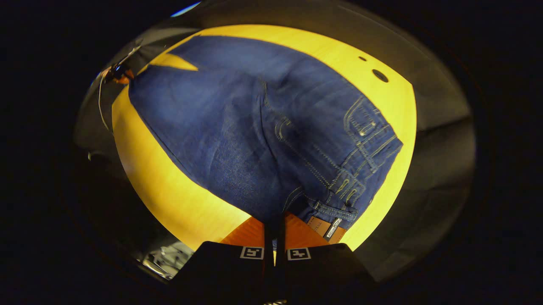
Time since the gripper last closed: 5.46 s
pixel (294,231) vs pixel (300,154), which is further away
Answer in a sentence.
Answer:
From the camera's viewpoint, the farther of pixel (294,231) and pixel (300,154) is pixel (300,154).
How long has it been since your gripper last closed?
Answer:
It has been 5.46 seconds since my gripper last closed.
Find the distance between pixel (206,166) and the camera. Measure in mm. Answer in a sentence.
Answer:
From the viewpoint of this photo, pixel (206,166) is 167 mm away.
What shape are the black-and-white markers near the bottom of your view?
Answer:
Square.
depth check: the waist at (326,199) vs the jeans at (237,126), which is farther
Answer in a sentence.
Answer:
Depth comparison of the waist at (326,199) and the jeans at (237,126): the farther is the jeans.
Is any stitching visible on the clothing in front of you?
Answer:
Yes, light-coloured stitching.
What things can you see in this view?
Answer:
Blue jeans, a yellow tabletop, and gripper fingers with square markers.
